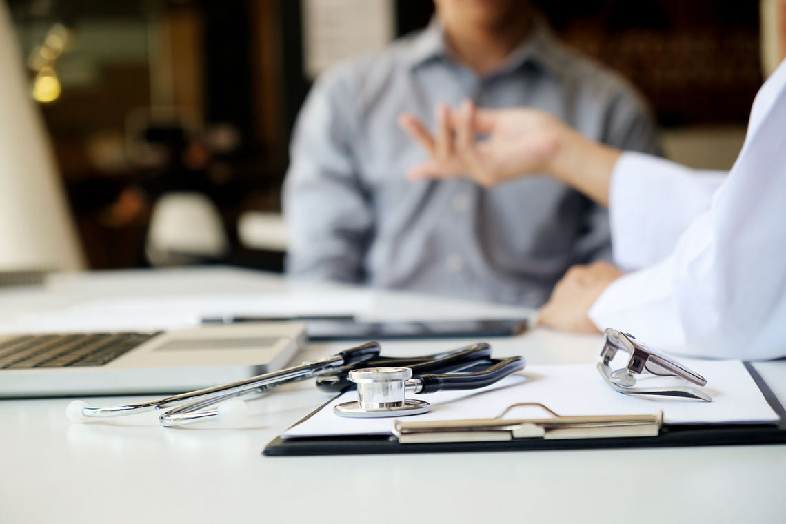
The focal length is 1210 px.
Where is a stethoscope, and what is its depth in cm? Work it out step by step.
Position in the image: (333, 376)
Opposite edges: (69, 417), (522, 364)
Apparent size = √((522 - 69)² + (417 - 364)²) = 456 px
Actual size ≈ 22.5 cm
Depth = focal length × actual size / apparent size = 1210 × 22.5 / 456 = 59.7 cm
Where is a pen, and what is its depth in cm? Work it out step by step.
Position in the image: (273, 318)
Opposite edges: (200, 321), (354, 318)
Apparent size = √((354 - 200)² + (321 - 318)²) = 154 px
Actual size ≈ 11.0 cm
Depth = focal length × actual size / apparent size = 1210 × 11.0 / 154 = 86.4 cm
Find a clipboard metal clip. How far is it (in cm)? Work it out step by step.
Position in the image: (527, 428)
Opposite edges: (393, 430), (662, 423)
Apparent size = √((662 - 393)² + (430 - 423)²) = 269 px
Actual size ≈ 12.0 cm
Depth = focal length × actual size / apparent size = 1210 × 12.0 / 269 = 54.0 cm
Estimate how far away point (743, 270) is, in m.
0.64
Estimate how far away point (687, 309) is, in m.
0.67
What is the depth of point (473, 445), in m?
0.54
